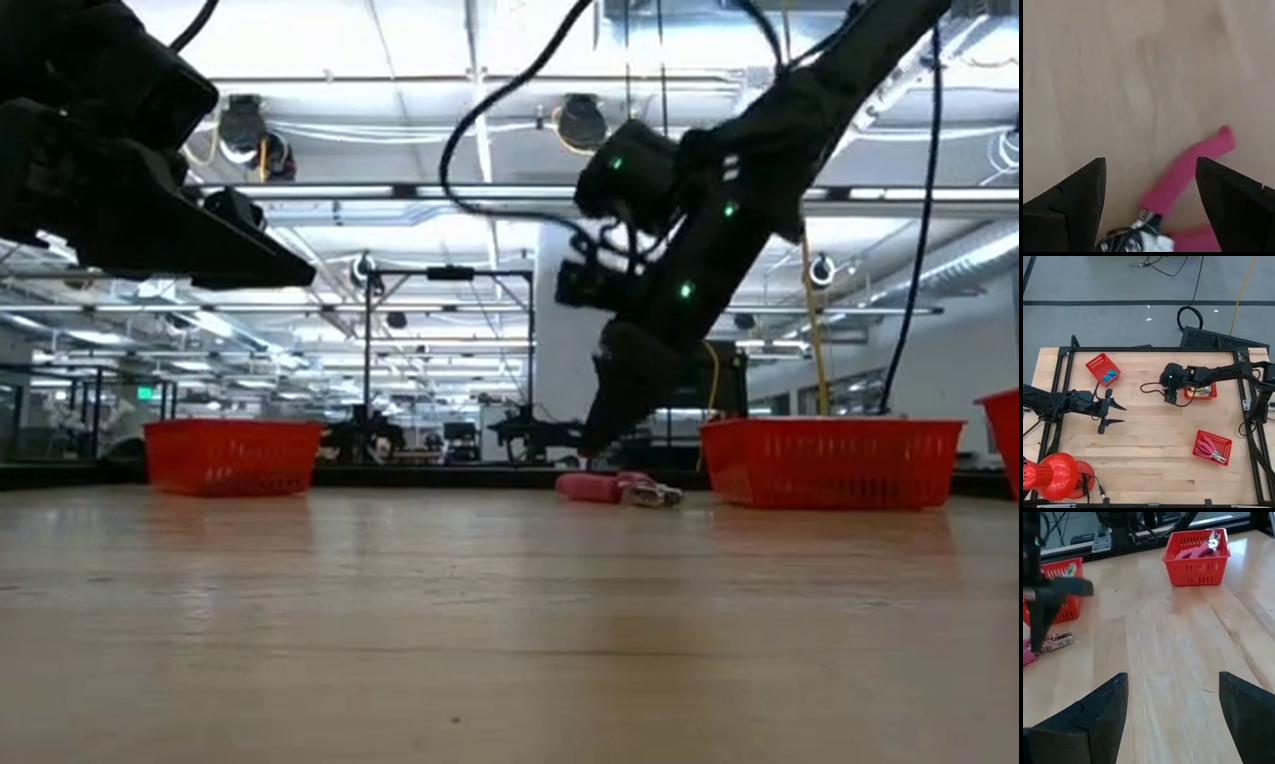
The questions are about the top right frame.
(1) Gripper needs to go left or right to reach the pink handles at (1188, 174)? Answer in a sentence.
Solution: The pink handles at (1188, 174) lies to the gripper's right.
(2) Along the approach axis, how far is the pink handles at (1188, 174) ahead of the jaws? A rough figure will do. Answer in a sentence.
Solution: To be level with the pink handles at (1188, 174), the gripper must still advance 1 in.
